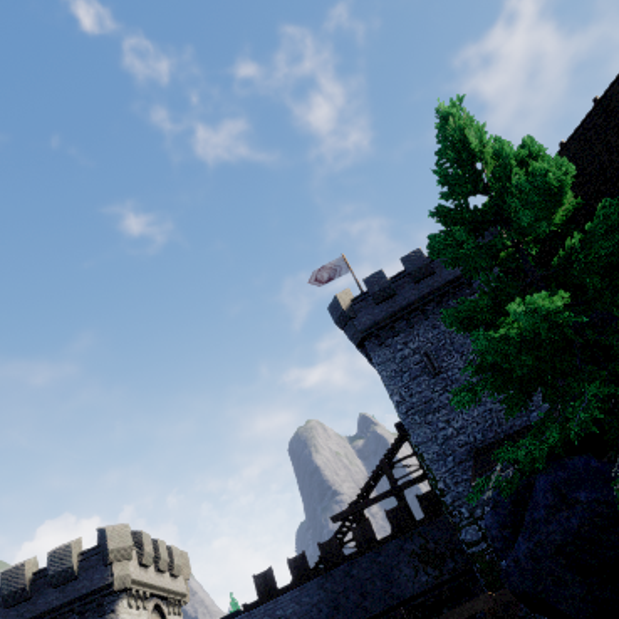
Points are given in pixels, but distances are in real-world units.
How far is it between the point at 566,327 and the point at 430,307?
22.8 metres

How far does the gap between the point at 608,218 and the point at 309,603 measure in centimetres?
2600

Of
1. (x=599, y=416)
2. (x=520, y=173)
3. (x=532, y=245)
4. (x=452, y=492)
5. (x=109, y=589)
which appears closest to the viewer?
(x=599, y=416)

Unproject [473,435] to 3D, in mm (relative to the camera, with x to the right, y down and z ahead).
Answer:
(8306, 6224, 26953)

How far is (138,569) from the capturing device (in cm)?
3189

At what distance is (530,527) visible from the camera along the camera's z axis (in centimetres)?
817

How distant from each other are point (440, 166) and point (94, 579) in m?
29.3

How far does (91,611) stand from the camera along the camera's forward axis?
29556 millimetres

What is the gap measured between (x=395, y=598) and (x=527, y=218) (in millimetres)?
24175

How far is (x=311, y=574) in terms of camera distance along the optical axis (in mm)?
29576

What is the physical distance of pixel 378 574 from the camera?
27713 mm

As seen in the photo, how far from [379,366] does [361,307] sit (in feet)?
12.2

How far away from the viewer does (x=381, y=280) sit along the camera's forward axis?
103 feet

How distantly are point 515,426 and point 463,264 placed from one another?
1972cm

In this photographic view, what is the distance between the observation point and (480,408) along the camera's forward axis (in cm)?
2735

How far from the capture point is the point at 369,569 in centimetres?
2794

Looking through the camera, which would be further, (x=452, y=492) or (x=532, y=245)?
(x=452, y=492)

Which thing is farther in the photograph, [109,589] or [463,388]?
[109,589]

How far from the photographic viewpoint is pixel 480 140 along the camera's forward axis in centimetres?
1004

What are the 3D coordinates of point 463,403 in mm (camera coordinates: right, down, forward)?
(2517, 1494, 8674)

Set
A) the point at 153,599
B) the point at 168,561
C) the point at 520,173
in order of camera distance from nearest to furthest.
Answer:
the point at 520,173
the point at 153,599
the point at 168,561

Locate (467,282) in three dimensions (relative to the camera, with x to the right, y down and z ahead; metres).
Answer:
(9.01, -1.59, 30.03)

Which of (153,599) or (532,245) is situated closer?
(532,245)
